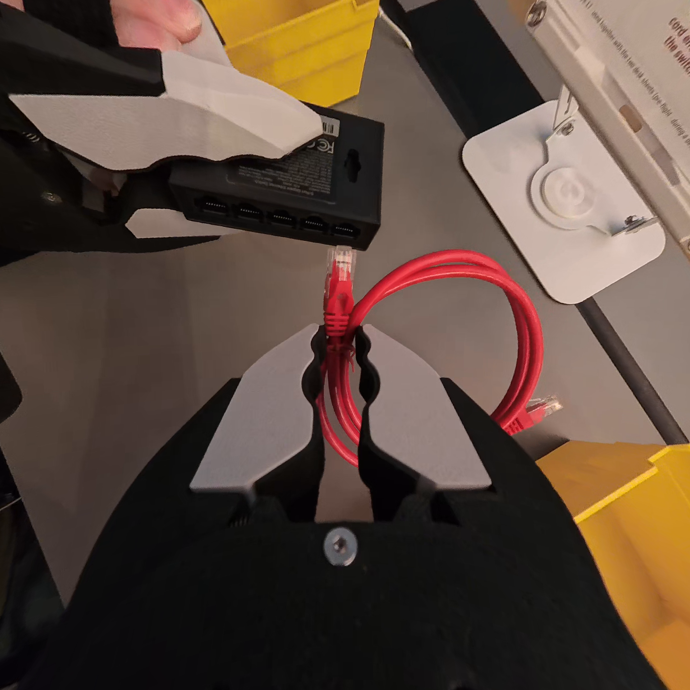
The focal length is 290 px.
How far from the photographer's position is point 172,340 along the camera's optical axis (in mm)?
292

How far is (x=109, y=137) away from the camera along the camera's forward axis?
95mm

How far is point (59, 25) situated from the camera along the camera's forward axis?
0.081 m

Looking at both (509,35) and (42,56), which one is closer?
(42,56)

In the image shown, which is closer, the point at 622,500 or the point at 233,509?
the point at 233,509

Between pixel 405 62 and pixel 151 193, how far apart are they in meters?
0.396

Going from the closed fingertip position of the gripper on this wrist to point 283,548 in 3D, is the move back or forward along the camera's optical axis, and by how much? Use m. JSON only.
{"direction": "back", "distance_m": 0.095}

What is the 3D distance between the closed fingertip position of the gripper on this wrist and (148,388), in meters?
0.242

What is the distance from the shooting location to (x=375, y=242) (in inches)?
12.61

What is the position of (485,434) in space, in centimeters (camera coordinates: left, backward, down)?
(-3.7, -7.6, 2.3)

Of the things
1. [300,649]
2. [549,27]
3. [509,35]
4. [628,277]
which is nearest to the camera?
[300,649]

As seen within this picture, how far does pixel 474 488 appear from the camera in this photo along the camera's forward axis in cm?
6.4

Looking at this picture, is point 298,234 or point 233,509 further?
point 298,234

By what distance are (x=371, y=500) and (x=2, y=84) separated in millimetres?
320

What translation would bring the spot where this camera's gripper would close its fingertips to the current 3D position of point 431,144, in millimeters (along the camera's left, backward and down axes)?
(-104, -196, -229)

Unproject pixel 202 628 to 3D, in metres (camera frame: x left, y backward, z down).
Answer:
(0.020, -0.041, 0.041)

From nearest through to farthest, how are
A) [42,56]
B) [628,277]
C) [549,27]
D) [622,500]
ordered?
[42,56] < [549,27] < [622,500] < [628,277]

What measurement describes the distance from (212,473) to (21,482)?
347mm

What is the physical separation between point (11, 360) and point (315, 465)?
1.232 ft

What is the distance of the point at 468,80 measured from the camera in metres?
0.357

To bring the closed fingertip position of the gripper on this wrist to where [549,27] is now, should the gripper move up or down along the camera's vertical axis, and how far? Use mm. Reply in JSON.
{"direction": "up", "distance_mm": 207}

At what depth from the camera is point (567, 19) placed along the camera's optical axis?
0.194 meters

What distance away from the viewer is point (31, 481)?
26.6 cm

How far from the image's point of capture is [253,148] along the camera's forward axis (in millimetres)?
109

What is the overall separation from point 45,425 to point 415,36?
0.599 m

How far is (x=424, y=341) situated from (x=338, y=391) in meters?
0.187

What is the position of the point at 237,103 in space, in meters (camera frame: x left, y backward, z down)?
(0.036, -0.096, -0.080)
